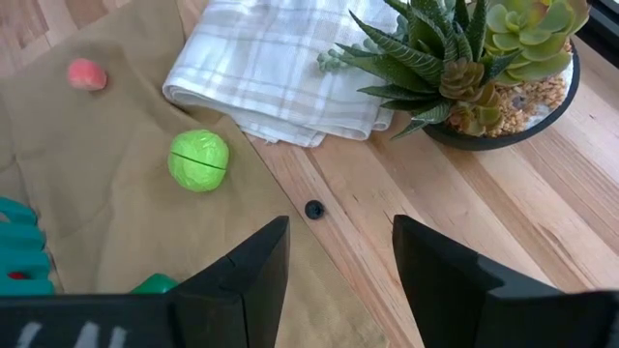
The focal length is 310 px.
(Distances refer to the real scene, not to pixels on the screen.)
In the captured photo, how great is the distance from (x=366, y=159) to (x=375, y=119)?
0.109 ft

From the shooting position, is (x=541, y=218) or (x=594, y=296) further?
(x=541, y=218)

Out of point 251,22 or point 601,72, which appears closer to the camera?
point 601,72

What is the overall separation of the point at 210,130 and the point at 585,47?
0.317m

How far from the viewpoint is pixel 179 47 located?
0.324 meters

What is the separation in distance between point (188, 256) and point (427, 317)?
23.6 centimetres

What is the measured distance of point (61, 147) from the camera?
1.084 ft

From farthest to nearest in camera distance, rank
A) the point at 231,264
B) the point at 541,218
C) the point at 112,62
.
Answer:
the point at 112,62, the point at 541,218, the point at 231,264

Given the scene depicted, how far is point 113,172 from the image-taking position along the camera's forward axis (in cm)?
30.8

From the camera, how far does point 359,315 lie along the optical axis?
0.231 metres

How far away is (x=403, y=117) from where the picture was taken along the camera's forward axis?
0.262m

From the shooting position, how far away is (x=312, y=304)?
0.240m

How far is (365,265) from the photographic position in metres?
0.240

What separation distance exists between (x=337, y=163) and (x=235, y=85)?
115 mm

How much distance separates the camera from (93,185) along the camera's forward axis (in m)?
0.309

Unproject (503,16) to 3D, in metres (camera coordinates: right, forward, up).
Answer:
(0.110, 0.181, 0.092)

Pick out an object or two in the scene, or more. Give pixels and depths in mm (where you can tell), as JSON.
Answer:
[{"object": "plant", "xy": [475, 58]}, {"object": "small black knob", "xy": [313, 209], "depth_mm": 252}, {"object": "white cloth", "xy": [280, 78], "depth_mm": 271}]

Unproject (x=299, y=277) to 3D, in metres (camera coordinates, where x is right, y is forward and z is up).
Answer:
(-0.011, 0.247, -0.081)
